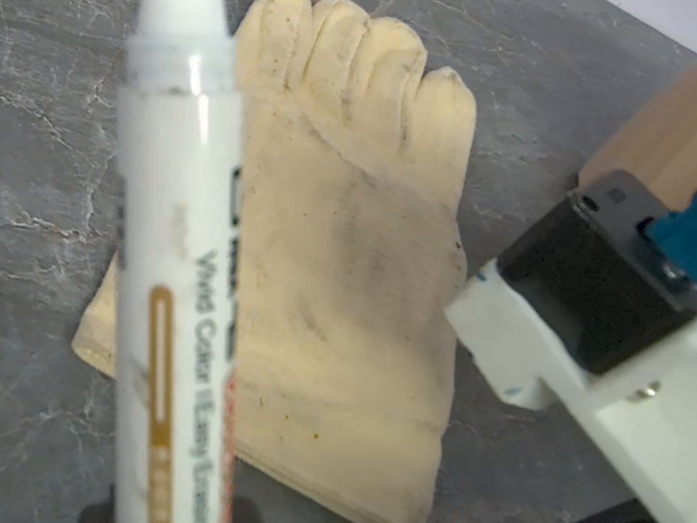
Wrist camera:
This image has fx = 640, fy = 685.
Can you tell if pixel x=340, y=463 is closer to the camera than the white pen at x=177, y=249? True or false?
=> False.
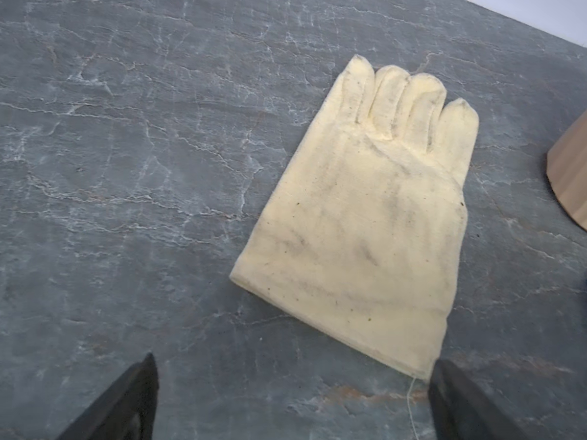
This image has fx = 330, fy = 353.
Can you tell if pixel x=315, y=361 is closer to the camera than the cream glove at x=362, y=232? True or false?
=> True.
